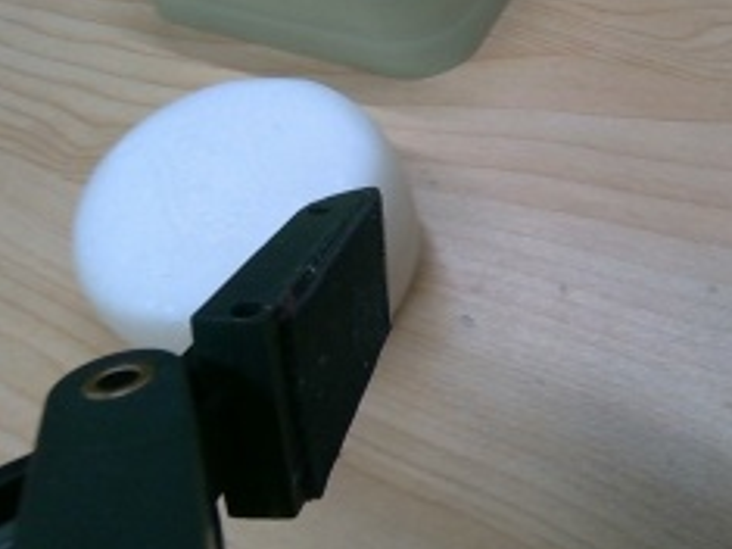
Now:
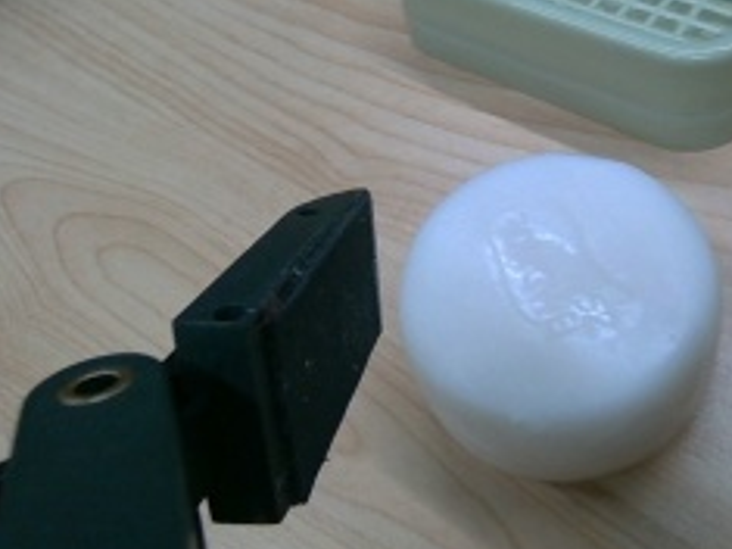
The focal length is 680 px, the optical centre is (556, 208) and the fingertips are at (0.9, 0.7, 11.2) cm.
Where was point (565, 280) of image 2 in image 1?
[229, 193]
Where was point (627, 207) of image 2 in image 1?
[299, 118]
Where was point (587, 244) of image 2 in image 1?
[254, 158]
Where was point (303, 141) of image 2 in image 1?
[37, 120]
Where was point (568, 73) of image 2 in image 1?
[291, 16]
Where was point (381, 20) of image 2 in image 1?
out of view
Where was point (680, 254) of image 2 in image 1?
[349, 156]
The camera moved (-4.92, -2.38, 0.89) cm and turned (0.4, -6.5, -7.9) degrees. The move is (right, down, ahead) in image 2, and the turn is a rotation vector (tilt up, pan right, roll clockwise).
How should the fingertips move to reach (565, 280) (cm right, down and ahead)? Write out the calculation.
Same point in image 1: (229, 193)
Lens distortion: small
With the camera's turn undone = (229, 193) rotated by (-0.4, 6.5, 7.9) degrees = (324, 161)
Parallax in x = 324 − 565 = -241 px
Pixels from centre = 324 − 556 = -232 px
Depth = (focal length × move right − pixels from centre × move ahead) ÷ parallax = (680 × (-4.92) − (-232) × 0.89) ÷ (-241) = (-3345.6 − (-206.48)) ÷ (-241) = -3139.12 ÷ (-241) = 13.0 cm
Right of the camera = (x − centre x) × depth ÷ focal length = (565 − 556) × 13.0 ÷ 680 = 0.2 cm
Down from the camera = (y − centre y) × depth ÷ focal length = (280 − 208) × 13.0 ÷ 680 = 1.4 cm
From the fingertips = (right, down, depth) − fingertips = (0.2, 1.4, 13.0) − (0.9, 0.7, 11.2) = (-0.7, 0.7, 1.8) cm
Between the fingers? maybe
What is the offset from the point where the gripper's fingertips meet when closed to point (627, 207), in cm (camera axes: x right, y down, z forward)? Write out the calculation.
Same point in image 1: (299, 118)
Lens distortion: small
With the camera's turn undone = (299, 118) rotated by (-0.4, 6.5, 7.9) degrees = (398, 98)
Parallax in x = 398 − 627 = -229 px
Pixels from centre = 398 − 556 = -158 px
Depth = (focal length × move right − pixels from centre × move ahead) ÷ parallax = (680 × (-4.92) − (-158) × 0.89) ÷ (-229) = (-3345.6 − (-140.62)) ÷ (-229) = -3204.98 ÷ (-229) = 14.0 cm
Right of the camera = (x − centre x) × depth ÷ focal length = (627 − 556) × 14.0 ÷ 680 = 1.5 cm
Down from the camera = (y − centre y) × depth ÷ focal length = (207 − 208) × 14.0 ÷ 680 = 0.0 cm
From the fingertips = (right, down, depth) − fingertips = (1.5, 0.0, 14.0) − (0.9, 0.7, 11.2) = (0.6, -0.7, 2.8) cm
Between the fingers? no
